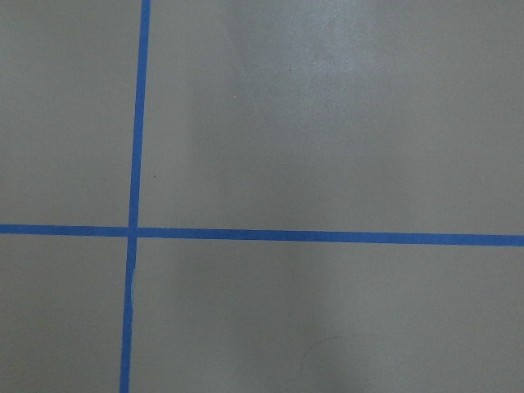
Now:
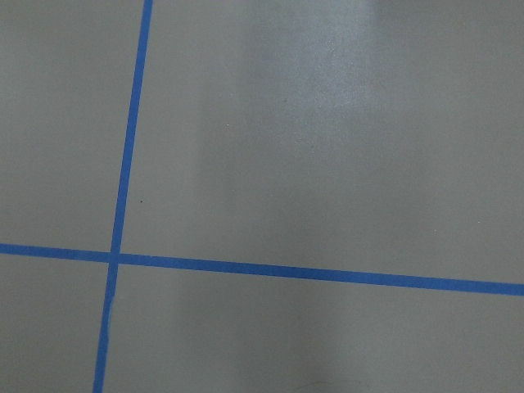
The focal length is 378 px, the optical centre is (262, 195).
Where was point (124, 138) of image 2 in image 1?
[133, 116]
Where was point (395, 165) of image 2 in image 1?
[400, 128]
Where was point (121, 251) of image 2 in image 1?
[139, 225]
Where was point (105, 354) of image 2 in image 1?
[130, 324]
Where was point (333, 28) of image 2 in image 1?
out of view
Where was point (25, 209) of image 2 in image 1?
[42, 190]
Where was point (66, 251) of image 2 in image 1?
[85, 229]
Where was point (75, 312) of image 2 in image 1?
[99, 286]
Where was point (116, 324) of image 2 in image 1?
[139, 295]
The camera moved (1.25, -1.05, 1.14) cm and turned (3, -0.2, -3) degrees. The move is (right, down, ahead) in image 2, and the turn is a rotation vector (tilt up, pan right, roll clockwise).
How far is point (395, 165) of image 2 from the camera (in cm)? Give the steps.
In image 1: (400, 128)
Lens distortion: small
Without the rotation = (400, 128) rotated by (-3, 0.2, 3) degrees = (403, 155)
Parallax in y = 155 - 165 = -10 px
Pixels from centre = 155 - 195 = -40 px
Depth = (focal length · move down - pixels from centre · move ahead) / parallax = (378 · (-1.05) - (-40) · 1.14) / (-10) = (-396.9 - (-45.6)) / (-10) = -351.3 / (-10) = 35.1 cm
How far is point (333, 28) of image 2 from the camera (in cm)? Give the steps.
In image 1: out of view, so can't triangulate
Depth by eye ≈ 38.0 cm
